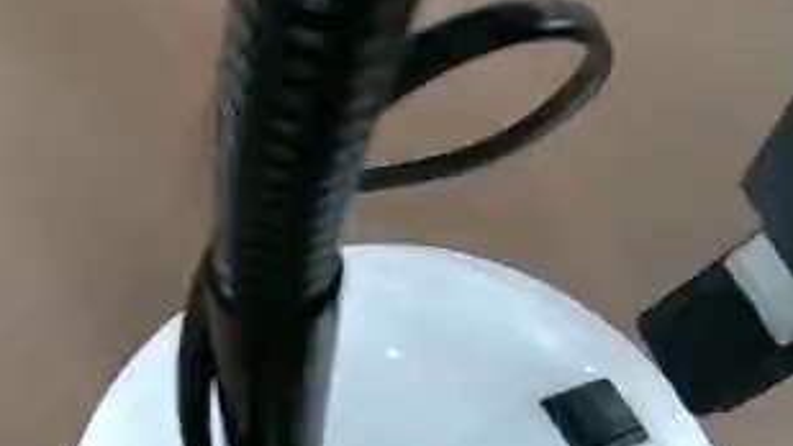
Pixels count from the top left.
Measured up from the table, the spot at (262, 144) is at 0.157 m.
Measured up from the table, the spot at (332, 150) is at 0.158 m.
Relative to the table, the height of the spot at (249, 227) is 0.147 m.
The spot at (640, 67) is 0.000 m above the table.
